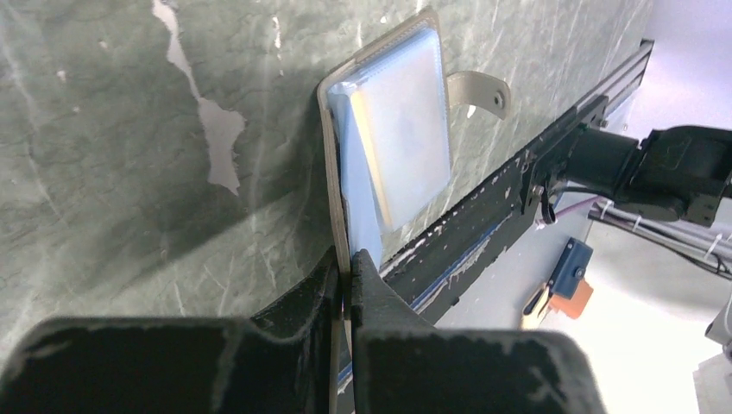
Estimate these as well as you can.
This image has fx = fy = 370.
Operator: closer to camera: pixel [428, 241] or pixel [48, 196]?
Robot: Pixel [48, 196]
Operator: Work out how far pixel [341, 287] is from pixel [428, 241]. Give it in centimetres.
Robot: Approximately 17.8 centimeters
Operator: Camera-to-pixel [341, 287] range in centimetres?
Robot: Approximately 11.4 centimeters
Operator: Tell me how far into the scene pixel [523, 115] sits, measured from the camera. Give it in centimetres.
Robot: Approximately 32.0 centimeters
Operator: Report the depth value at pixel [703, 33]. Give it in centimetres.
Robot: Approximately 50.8 centimeters
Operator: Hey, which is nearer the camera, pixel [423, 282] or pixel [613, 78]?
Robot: Pixel [423, 282]
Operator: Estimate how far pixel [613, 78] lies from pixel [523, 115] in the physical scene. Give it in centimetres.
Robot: Approximately 25.7 centimeters
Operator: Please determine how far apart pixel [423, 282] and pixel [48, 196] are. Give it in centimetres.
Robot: Approximately 25.2 centimeters
